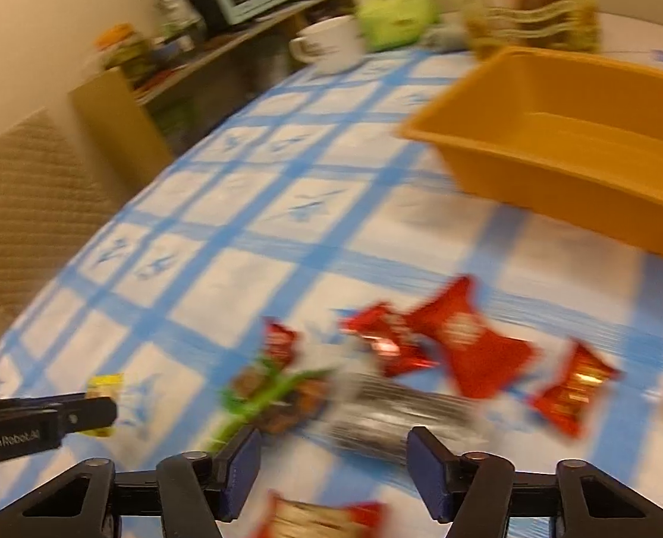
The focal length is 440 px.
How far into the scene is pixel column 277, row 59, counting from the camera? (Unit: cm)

130.9 cm

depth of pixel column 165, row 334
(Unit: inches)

13.5 in

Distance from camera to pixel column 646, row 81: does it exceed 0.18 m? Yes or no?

Yes

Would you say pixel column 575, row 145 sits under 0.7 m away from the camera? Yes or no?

Yes

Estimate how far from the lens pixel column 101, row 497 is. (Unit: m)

0.066 m

